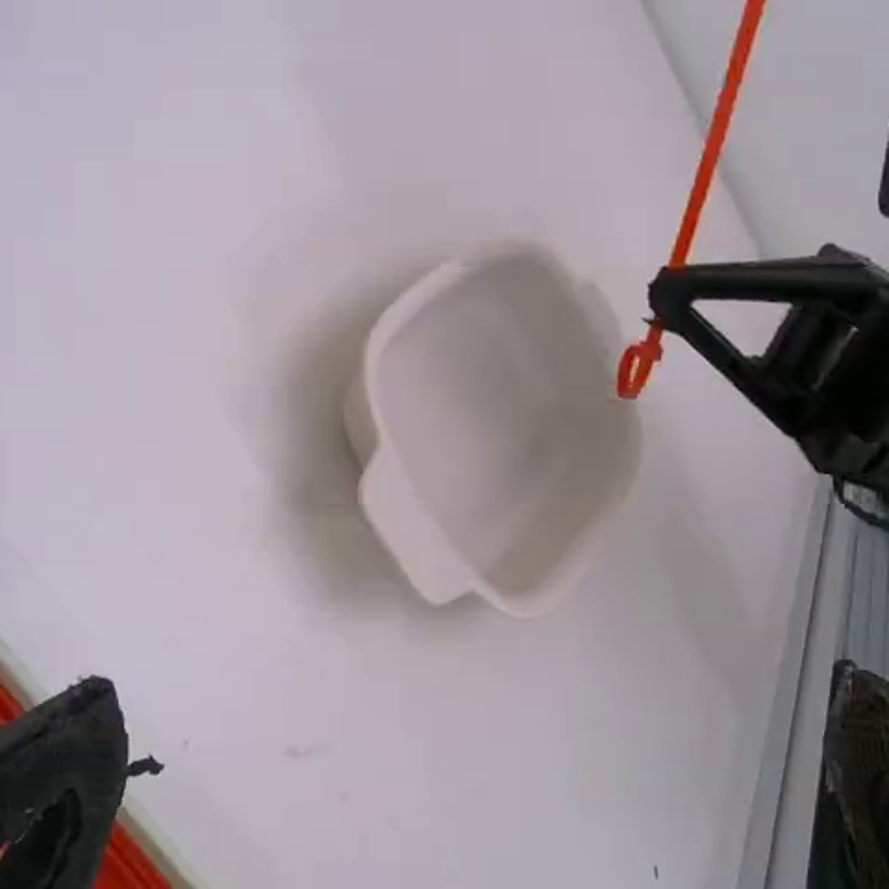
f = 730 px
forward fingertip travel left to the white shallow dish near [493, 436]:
27 centimetres
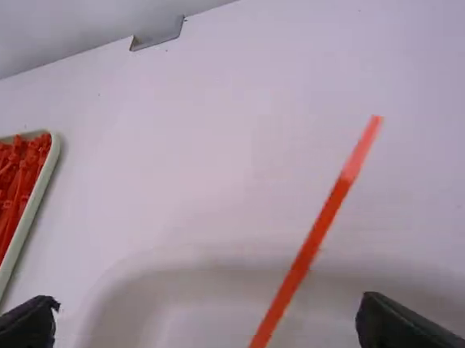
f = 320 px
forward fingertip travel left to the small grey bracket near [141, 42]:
33 centimetres
